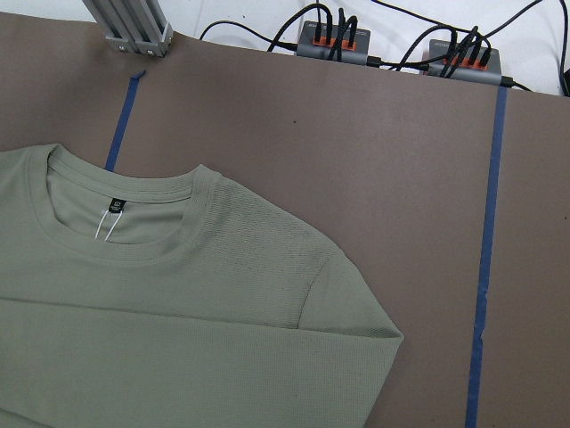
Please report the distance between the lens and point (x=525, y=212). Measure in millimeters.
419
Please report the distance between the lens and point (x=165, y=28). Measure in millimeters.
443
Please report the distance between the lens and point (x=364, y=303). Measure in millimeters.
401
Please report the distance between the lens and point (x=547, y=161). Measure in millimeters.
431
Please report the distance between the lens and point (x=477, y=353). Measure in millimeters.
390
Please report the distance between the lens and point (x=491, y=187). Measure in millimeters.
426
